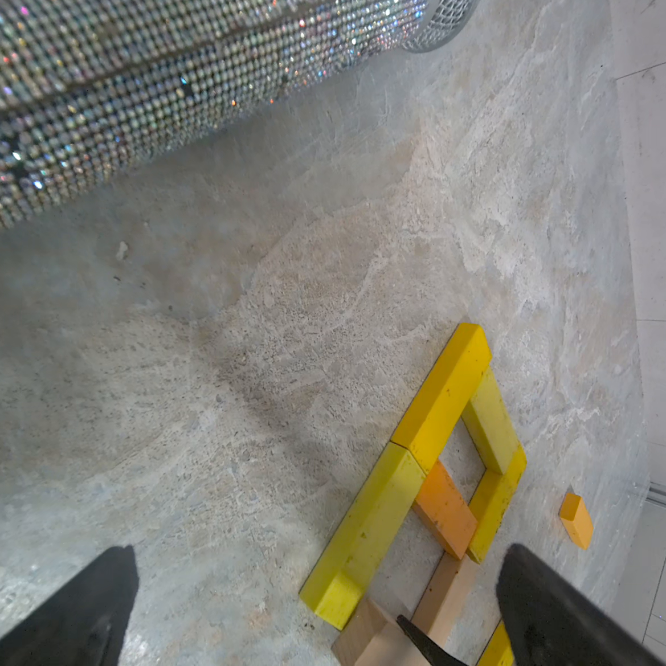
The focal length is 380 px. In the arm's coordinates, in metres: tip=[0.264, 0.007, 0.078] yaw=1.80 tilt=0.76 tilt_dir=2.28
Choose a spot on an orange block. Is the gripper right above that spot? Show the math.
Orange block: pixel (440, 505)
Going straight down, the gripper lands at: (203, 462)
Error right in the picture: about 0.143 m
Error up in the picture: about -0.065 m
Picture right, in the arm's axes = (cos(yaw), sin(yaw)) = (cos(1.80), sin(1.80)) = (-0.227, 0.974)
Picture up, in the arm's axes = (-sin(yaw), cos(yaw)) = (-0.974, -0.227)
Move = error right * picture right + error up * picture up = 0.143 * (-0.227, 0.974) + (-0.065) * (-0.974, -0.227) = (0.031, 0.154) m
New position = tip + move = (0.264, 0.007) + (0.031, 0.154) = (0.295, 0.161) m
Length of the move = sqrt(0.031^2 + 0.154^2) = 0.157 m
Lined up (within 0.02 m)? 0.157 >= 0.02, so no
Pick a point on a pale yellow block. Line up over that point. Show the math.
Pale yellow block: pixel (486, 415)
Going straight down, the gripper lands at: (203, 462)
Error right in the picture: about 0.190 m
Error up in the picture: about -0.021 m (as if seen from straight overhead; perspective puts the point's pixel above the landing spot)
Picture right, in the arm's axes = (cos(yaw), sin(yaw)) = (cos(1.80), sin(1.80)) = (-0.227, 0.974)
Picture up, in the arm's axes = (-sin(yaw), cos(yaw)) = (-0.974, -0.227)
Move = error right * picture right + error up * picture up = 0.190 * (-0.227, 0.974) + (-0.021) * (-0.974, -0.227) = (-0.023, 0.190) m
New position = tip + move = (0.264, 0.007) + (-0.023, 0.190) = (0.241, 0.197) m
Length of the move = sqrt((-0.023)^2 + 0.190^2) = 0.191 m
Lined up before moving (within 0.02 m)? 0.191 >= 0.02, so no
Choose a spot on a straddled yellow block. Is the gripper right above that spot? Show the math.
Straddled yellow block: pixel (425, 427)
Going straight down, the gripper lands at: (203, 462)
Error right in the picture: about 0.121 m
Error up in the picture: about -0.013 m (as if seen from straight overhead; perspective puts the point's pixel above the landing spot)
Picture right, in the arm's axes = (cos(yaw), sin(yaw)) = (cos(1.80), sin(1.80)) = (-0.227, 0.974)
Picture up, in the arm's axes = (-sin(yaw), cos(yaw)) = (-0.974, -0.227)
Move = error right * picture right + error up * picture up = 0.121 * (-0.227, 0.974) + (-0.013) * (-0.974, -0.227) = (-0.015, 0.121) m
New position = tip + move = (0.264, 0.007) + (-0.015, 0.121) = (0.249, 0.128) m
Length of the move = sqrt((-0.015)^2 + 0.121^2) = 0.122 m
Lined up (within 0.02 m)? 0.122 >= 0.02, so no
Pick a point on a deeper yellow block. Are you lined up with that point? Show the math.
Deeper yellow block: pixel (338, 581)
Going straight down, the gripper lands at: (203, 462)
Error right in the picture: about 0.059 m
Error up in the picture: about -0.070 m
Picture right, in the arm's axes = (cos(yaw), sin(yaw)) = (cos(1.80), sin(1.80)) = (-0.227, 0.974)
Picture up, in the arm's axes = (-sin(yaw), cos(yaw)) = (-0.974, -0.227)
Move = error right * picture right + error up * picture up = 0.059 * (-0.227, 0.974) + (-0.070) * (-0.974, -0.227) = (0.055, 0.073) m
New position = tip + move = (0.264, 0.007) + (0.055, 0.073) = (0.319, 0.080) m
Length of the move = sqrt(0.055^2 + 0.073^2) = 0.091 m
Lined up (within 0.02 m)? 0.091 >= 0.02, so no
